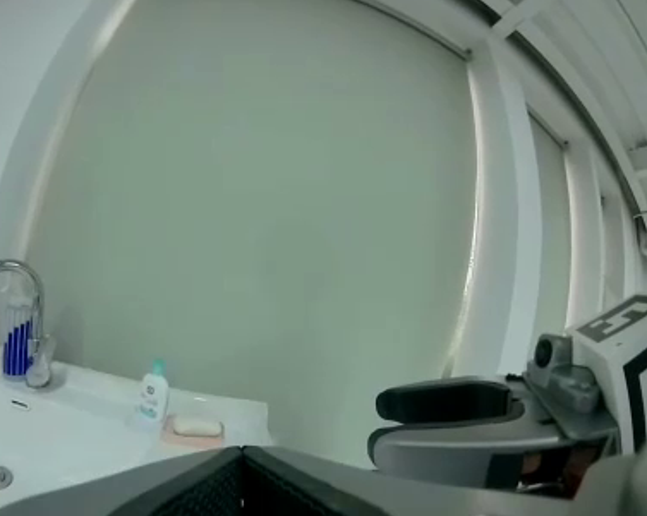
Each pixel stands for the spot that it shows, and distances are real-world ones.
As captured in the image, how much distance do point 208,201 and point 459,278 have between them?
963 mm

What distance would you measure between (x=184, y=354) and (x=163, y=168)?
537mm

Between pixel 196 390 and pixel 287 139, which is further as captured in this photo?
pixel 287 139

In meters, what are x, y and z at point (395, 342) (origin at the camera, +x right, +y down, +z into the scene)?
(0.259, 0.280, 0.890)

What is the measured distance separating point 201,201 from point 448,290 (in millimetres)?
932

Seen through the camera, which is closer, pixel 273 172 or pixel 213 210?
pixel 213 210

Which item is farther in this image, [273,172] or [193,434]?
[273,172]

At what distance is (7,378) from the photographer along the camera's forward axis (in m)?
0.224

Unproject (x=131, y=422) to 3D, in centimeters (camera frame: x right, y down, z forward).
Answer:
(-33.3, 28.5, 31.1)

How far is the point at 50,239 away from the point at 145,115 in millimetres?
467

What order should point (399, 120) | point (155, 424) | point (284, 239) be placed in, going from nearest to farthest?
point (155, 424), point (284, 239), point (399, 120)

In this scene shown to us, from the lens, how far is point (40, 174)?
0.488 meters

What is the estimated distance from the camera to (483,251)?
1083 millimetres

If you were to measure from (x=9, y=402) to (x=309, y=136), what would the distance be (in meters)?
1.056

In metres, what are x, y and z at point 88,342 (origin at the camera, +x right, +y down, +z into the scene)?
(-0.626, 0.198, 0.486)

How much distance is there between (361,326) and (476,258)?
628 millimetres

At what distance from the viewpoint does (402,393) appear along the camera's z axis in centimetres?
17.5

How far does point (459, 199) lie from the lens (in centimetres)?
111.2

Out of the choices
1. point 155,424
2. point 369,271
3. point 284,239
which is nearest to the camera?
point 155,424

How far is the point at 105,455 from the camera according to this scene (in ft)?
0.841

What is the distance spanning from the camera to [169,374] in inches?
22.27

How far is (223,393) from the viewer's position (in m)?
0.623

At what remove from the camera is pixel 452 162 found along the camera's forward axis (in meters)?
1.130
